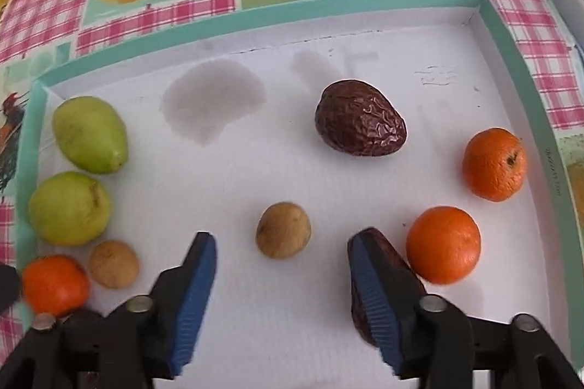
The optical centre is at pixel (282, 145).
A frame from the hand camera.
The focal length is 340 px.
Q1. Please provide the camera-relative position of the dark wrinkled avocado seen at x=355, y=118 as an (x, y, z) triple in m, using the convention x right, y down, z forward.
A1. (0.032, -0.016, 0.146)

